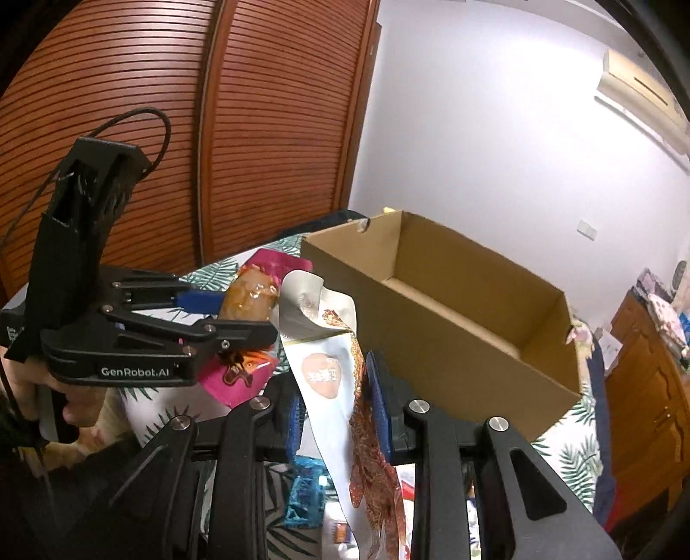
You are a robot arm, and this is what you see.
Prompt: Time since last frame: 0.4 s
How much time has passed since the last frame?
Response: It has been 0.4 seconds since the last frame.

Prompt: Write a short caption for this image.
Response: Grippers holding packages beside a cardboard box

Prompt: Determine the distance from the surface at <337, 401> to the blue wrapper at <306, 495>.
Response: 12.8 cm

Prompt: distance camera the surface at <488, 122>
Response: 139.9 cm

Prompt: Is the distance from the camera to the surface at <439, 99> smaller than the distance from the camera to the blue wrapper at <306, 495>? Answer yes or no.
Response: no

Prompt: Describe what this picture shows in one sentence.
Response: Two black grippers hold packaged items in front of an open cardboard box on a bed with a leaf-print cover, in a room with slatted wooden doors and a white wall.

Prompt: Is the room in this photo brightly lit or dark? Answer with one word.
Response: Bright

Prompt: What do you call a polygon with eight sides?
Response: An octagon

